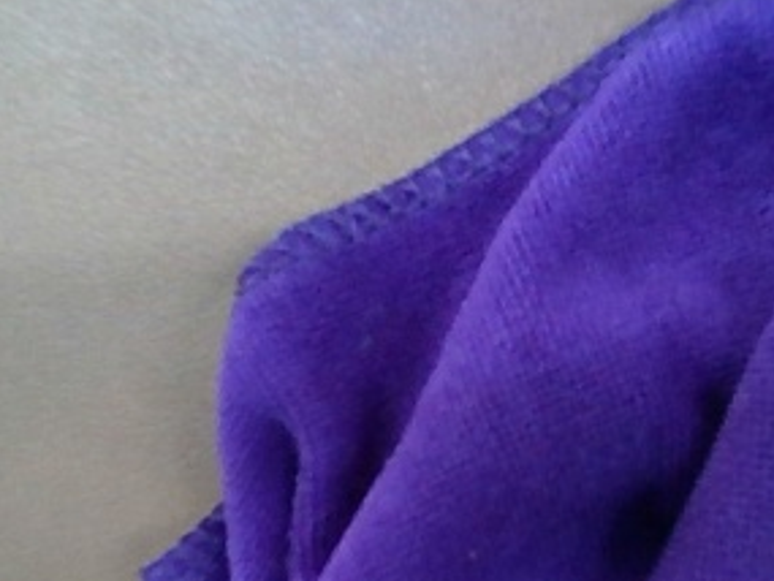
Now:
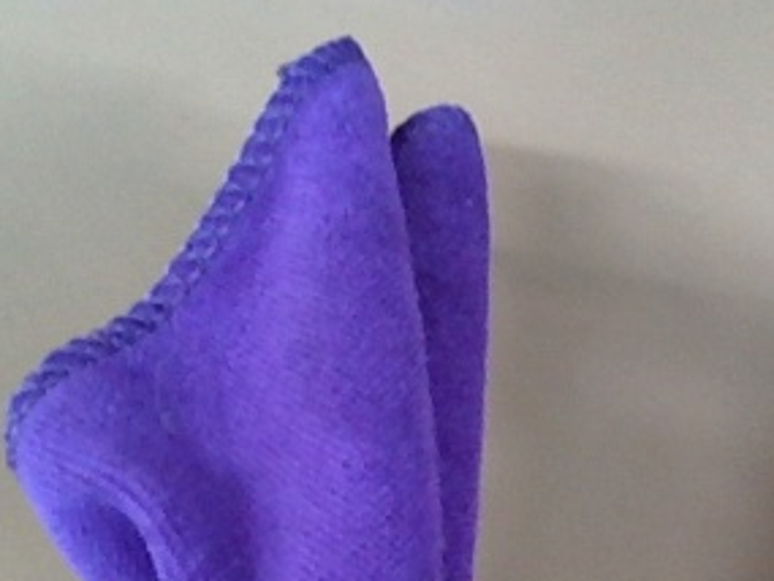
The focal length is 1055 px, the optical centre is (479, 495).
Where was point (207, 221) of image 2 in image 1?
moved
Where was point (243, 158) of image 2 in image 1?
moved
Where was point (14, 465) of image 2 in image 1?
moved
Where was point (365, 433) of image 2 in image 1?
moved
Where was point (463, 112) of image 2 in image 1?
moved
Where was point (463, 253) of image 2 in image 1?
moved
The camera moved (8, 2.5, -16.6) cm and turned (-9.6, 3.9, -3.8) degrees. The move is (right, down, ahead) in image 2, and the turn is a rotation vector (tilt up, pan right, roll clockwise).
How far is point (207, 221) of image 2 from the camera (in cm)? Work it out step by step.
Same point in image 1: it moved, so can't triangulate
Depth ≈ 14.9 cm
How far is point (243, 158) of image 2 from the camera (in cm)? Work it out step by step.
Same point in image 1: it moved, so can't triangulate
Depth ≈ 14.8 cm
